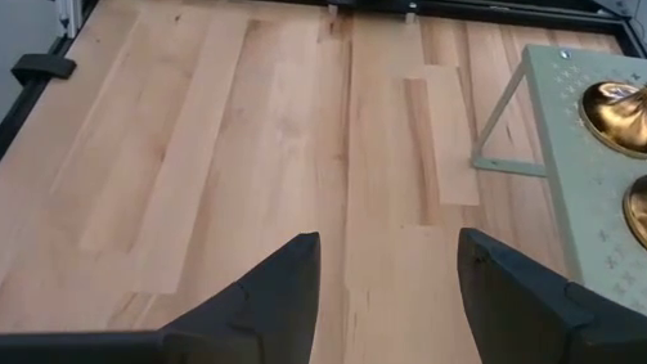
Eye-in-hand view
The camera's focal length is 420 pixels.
How far does pixel (360, 124) lie from the point of view of this shot, in m? Leave out the unit.
0.462

As seen in the photo, which lies farther from the camera: pixel (508, 250) or pixel (21, 73)?
pixel (21, 73)

So how far away from us is pixel (575, 102) in this picture, in m? Leave out the unit.
0.283

